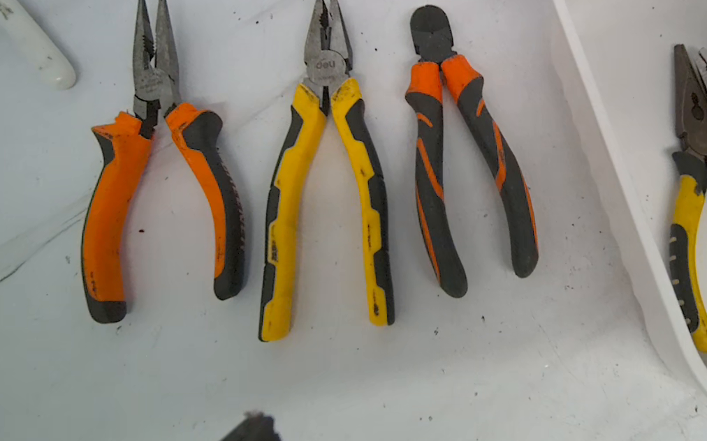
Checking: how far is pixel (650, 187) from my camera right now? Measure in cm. 22 cm
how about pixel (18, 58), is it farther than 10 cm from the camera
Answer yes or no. yes
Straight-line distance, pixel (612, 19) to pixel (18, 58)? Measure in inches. 13 in
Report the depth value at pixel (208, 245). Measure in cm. 27 cm
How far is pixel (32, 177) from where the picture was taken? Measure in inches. 12 in
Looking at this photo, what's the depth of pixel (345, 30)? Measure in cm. 28 cm
